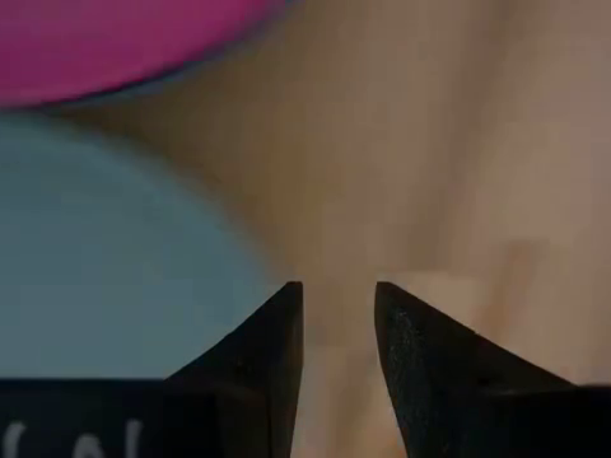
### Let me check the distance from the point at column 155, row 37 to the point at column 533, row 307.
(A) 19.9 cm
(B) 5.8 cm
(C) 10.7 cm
A

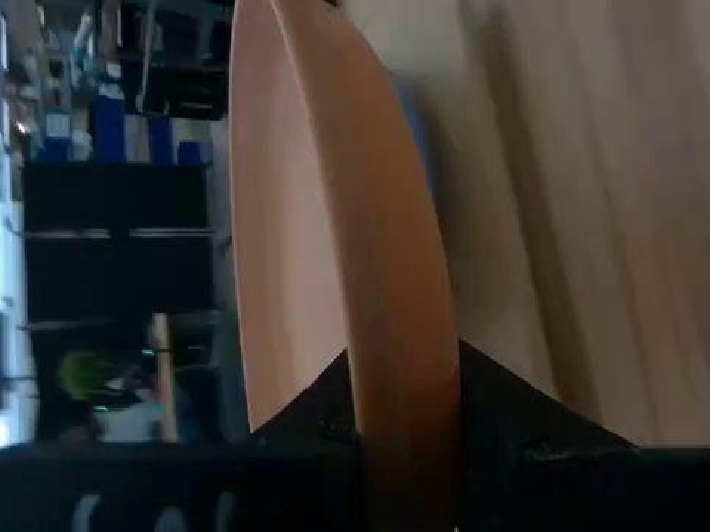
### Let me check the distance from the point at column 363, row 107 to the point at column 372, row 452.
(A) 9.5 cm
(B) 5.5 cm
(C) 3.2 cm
B

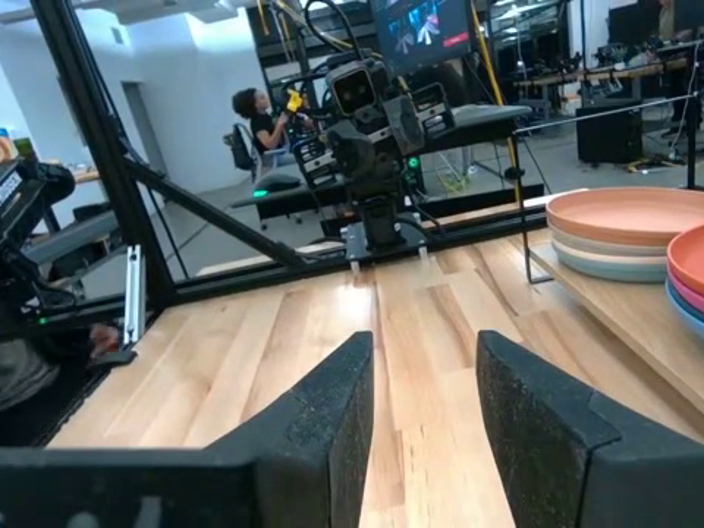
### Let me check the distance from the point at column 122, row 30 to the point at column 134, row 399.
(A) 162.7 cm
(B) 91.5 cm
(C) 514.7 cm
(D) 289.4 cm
C

